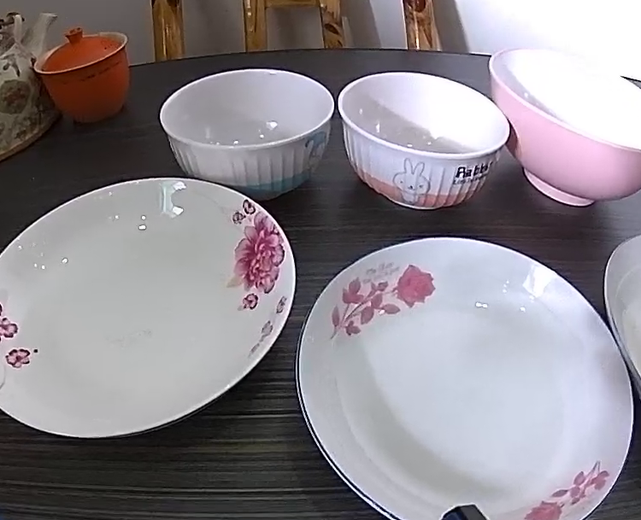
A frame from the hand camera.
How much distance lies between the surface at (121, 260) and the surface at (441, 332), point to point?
192 millimeters
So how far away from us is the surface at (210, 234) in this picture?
309 millimeters
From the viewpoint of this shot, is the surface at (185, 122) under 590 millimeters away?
yep
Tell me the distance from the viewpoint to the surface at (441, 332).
271 millimeters
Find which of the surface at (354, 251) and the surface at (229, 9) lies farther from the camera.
the surface at (229, 9)
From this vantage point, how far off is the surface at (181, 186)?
316 millimeters
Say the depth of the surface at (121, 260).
304 millimeters
